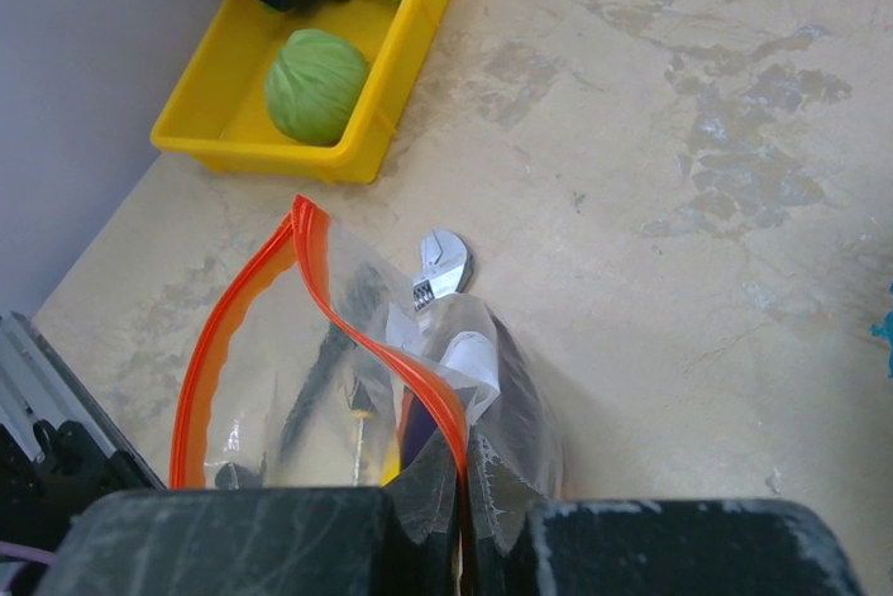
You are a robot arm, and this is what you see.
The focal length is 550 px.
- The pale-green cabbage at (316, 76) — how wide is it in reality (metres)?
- 0.079 meters
